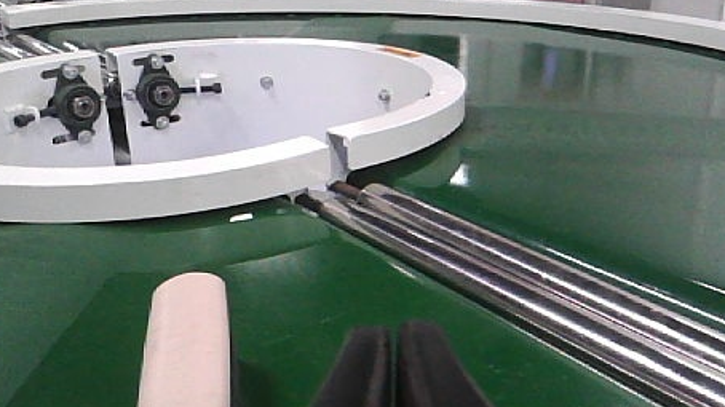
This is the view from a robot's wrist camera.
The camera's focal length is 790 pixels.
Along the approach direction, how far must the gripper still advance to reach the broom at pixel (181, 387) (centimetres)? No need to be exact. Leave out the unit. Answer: 17
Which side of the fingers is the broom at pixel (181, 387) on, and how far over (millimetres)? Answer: 82 to the left
